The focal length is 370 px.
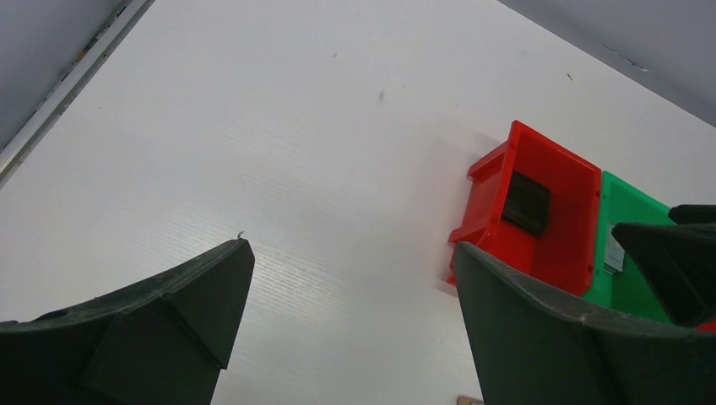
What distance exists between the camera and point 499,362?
9.8cm

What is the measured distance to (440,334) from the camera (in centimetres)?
36.8

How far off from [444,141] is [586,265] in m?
0.202

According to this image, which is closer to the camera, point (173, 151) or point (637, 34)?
point (173, 151)

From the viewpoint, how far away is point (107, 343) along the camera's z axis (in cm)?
6.7

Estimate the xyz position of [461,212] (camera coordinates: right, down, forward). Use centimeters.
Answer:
(11.2, 0.6, 41.9)

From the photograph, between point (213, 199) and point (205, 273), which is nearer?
point (205, 273)

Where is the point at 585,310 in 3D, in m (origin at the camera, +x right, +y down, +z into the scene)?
(0.048, 0.022, 0.078)

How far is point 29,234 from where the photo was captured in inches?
11.32

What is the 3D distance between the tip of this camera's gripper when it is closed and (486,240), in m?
0.219

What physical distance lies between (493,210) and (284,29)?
1.009 ft

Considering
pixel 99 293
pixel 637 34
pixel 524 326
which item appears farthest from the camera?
pixel 637 34

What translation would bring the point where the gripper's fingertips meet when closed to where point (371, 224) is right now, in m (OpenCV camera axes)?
(0.013, 0.001, 0.231)

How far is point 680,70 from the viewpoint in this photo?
0.604 meters

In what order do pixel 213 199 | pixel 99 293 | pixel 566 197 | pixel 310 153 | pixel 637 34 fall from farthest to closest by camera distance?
pixel 637 34 > pixel 566 197 > pixel 310 153 > pixel 213 199 > pixel 99 293

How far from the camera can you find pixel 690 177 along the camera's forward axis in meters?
0.570

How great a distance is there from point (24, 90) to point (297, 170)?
0.811 feet

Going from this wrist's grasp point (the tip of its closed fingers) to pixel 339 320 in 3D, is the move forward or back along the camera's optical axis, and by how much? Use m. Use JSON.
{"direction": "forward", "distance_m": 0.192}

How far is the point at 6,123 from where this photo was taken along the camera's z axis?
1.015ft

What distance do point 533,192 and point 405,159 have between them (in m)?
0.159

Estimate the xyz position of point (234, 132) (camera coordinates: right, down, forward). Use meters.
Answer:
(-0.128, -0.074, 0.364)

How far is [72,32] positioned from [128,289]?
38.7 cm

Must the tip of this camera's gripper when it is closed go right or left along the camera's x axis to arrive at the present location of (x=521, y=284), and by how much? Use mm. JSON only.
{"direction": "right", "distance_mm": 46}

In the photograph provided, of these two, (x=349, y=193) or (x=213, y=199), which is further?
(x=349, y=193)

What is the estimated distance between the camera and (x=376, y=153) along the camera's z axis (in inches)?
16.06

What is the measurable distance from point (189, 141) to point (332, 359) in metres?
0.244

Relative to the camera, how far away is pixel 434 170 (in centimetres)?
42.5
